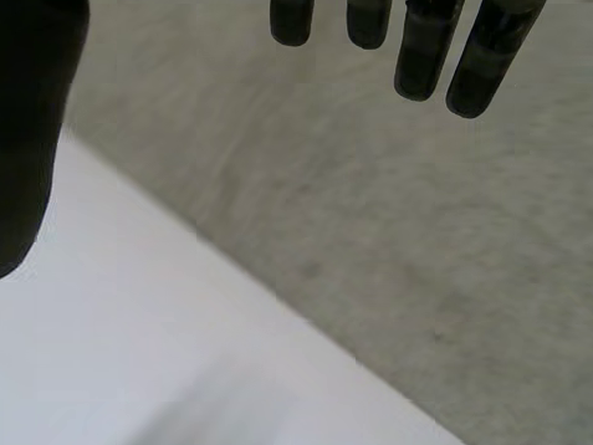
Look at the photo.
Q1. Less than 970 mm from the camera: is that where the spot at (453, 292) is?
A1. yes

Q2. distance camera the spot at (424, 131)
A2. 659 mm

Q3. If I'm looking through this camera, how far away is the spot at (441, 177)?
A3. 662 mm

